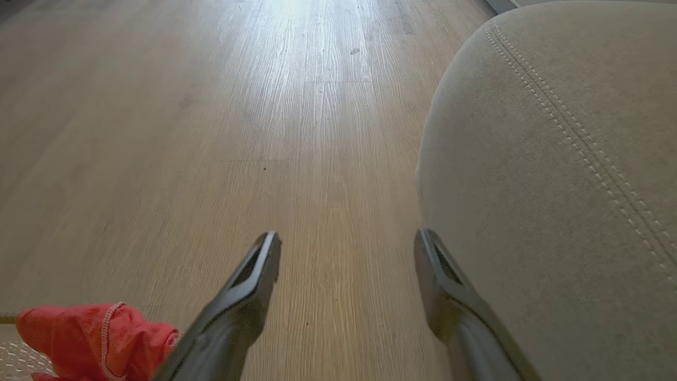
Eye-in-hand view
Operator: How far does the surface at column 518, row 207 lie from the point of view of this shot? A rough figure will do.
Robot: roughly 9 inches
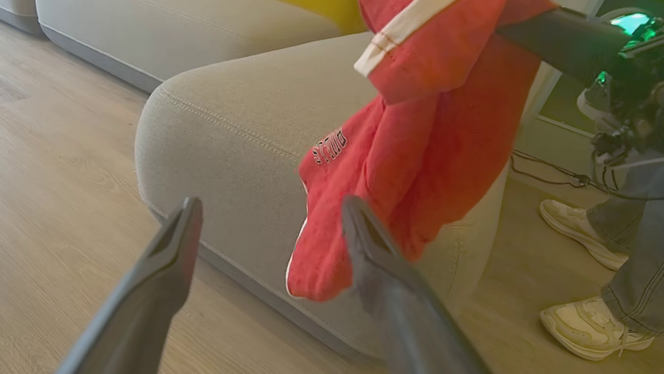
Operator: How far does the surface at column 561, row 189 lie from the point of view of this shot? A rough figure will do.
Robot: roughly 55 inches
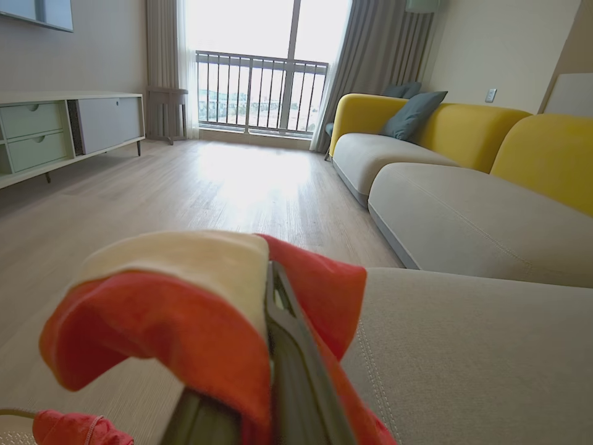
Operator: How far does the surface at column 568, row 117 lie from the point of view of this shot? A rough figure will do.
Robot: roughly 53 inches
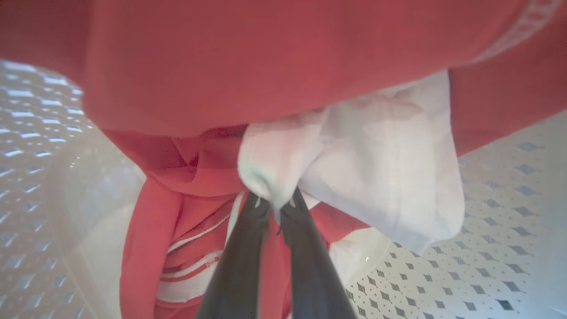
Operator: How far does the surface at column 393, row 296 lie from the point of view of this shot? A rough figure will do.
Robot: roughly 7 inches
